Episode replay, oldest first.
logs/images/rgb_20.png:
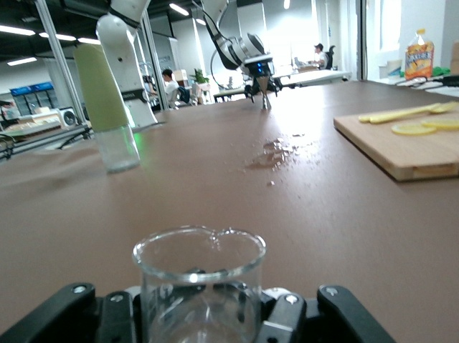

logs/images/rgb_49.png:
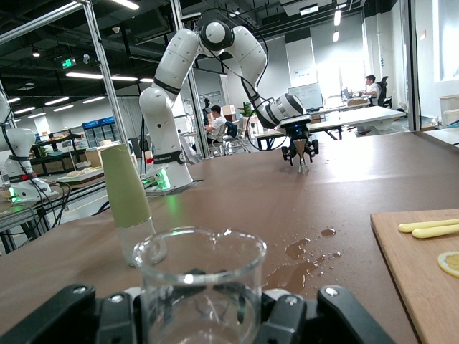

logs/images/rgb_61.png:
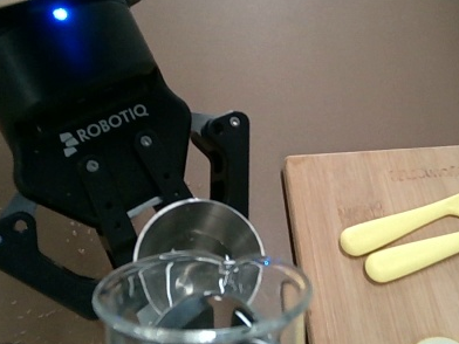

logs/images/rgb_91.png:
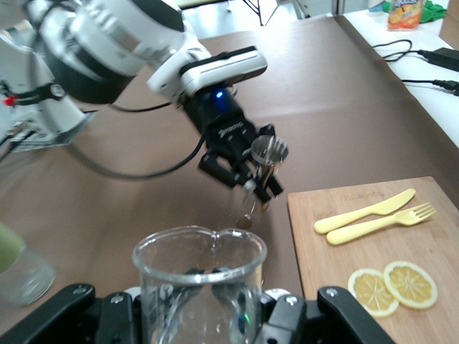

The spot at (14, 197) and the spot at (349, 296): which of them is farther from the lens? spot at (14, 197)
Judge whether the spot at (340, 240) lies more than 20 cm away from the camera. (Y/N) Y
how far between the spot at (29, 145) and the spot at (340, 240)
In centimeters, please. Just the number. 92.0
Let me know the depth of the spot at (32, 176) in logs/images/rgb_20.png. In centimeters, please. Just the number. 61.9
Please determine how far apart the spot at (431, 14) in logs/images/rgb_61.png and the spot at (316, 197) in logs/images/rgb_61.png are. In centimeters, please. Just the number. 28.4
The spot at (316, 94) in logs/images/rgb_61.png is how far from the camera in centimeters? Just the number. 42.9
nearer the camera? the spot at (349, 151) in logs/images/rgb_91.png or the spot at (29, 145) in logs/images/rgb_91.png spot at (349, 151) in logs/images/rgb_91.png
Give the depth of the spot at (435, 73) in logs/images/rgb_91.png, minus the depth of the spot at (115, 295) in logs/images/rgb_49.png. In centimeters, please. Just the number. 60.6
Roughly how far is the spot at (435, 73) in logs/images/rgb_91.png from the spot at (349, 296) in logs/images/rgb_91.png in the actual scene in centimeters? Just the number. 84.1
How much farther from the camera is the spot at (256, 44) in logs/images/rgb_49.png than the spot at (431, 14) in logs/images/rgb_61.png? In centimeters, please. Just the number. 58.9
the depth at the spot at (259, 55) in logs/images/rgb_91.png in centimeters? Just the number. 34.4
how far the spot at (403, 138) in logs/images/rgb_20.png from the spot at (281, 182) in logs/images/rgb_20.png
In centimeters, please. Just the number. 19.0
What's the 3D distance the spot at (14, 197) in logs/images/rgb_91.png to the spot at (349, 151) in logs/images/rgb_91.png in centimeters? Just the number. 77.7
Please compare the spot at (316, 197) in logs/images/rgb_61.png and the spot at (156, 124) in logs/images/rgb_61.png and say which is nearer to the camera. spot at (156, 124) in logs/images/rgb_61.png
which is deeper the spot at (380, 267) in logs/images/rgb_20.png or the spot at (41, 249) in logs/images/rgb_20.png spot at (41, 249) in logs/images/rgb_20.png
